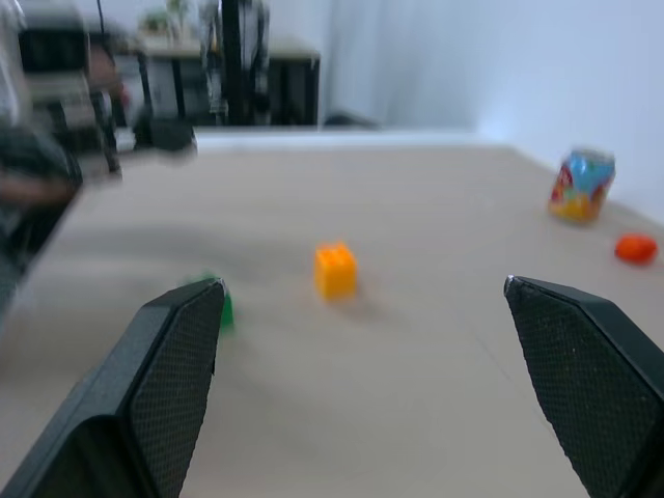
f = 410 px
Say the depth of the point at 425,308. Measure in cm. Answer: Around 35.9 centimetres
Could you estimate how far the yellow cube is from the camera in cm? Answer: Around 34.2 centimetres
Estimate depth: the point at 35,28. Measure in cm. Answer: Around 24.2 centimetres
